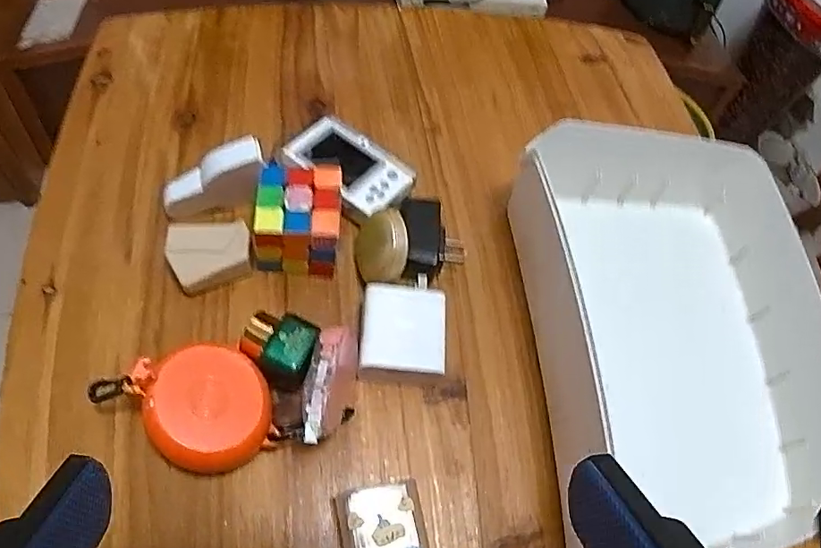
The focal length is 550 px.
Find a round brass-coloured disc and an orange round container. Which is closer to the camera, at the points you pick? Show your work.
Round brass-coloured disc: pixel (382, 245), depth ≈ 35.2 cm
Orange round container: pixel (207, 407), depth ≈ 29.9 cm
Comparison: 29.9 < 35.2
Closer: orange round container
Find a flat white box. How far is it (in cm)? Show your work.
Position in the image: (403, 335)
Edge pixels: (360, 326), (446, 332)
Size in pixels = √((446 - 360)² + (332 - 326)²) = 86 px
Actual size ≈ 5.4 cm
Distance = focal length · actual size / size in pixels = 550 · 5.4 / 86 = 34.5 cm
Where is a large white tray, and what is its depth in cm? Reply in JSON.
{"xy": [554, 277], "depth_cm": 32.3}
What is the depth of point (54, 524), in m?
0.08
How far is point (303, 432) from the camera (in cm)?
31.2
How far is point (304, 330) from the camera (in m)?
0.33
